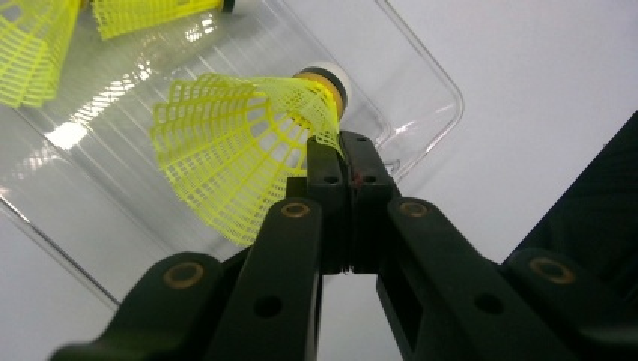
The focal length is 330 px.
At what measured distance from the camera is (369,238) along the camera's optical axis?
0.087 metres

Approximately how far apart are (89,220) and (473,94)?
254mm

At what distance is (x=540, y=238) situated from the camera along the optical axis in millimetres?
252

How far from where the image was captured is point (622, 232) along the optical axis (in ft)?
0.991

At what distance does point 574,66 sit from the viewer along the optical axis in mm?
243

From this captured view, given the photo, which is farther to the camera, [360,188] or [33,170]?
[33,170]

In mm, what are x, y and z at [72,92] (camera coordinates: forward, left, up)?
(178, 135, 49)

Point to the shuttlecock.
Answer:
(227, 151)

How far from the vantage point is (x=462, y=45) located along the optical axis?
22.5cm

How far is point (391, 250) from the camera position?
0.254 ft

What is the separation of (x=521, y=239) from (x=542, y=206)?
30 mm

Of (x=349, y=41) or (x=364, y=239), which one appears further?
(x=349, y=41)

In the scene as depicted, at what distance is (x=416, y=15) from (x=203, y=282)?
0.727 feet

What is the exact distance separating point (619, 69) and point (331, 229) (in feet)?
0.978

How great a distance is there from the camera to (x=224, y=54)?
0.193 m

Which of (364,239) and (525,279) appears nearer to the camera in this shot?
(525,279)

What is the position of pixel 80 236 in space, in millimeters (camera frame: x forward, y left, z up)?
(180, 133, -31)

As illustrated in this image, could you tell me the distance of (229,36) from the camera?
19.4 centimetres
